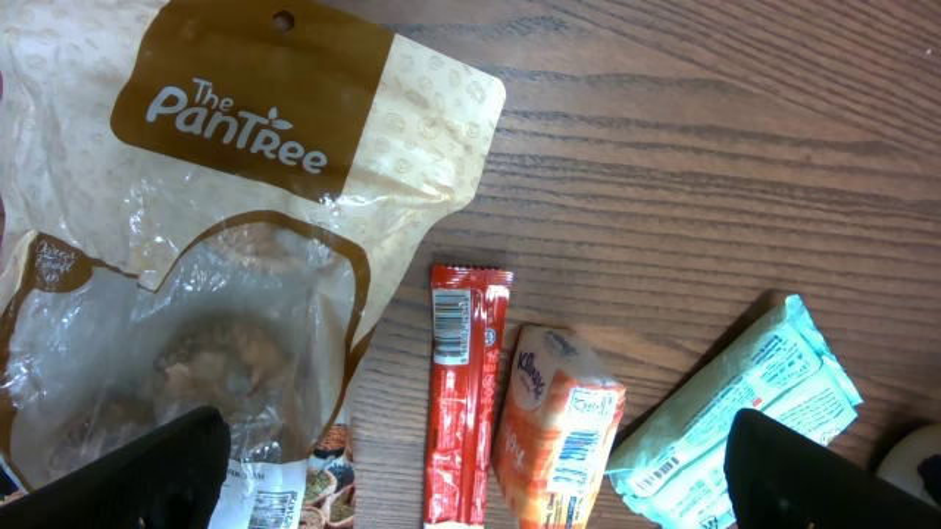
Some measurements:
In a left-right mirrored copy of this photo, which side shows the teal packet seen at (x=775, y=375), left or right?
Left.
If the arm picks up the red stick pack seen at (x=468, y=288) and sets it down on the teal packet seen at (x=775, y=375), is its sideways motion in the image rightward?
Yes.
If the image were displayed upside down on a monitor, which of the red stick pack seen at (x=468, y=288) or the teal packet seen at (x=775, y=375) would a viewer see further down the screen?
The red stick pack.
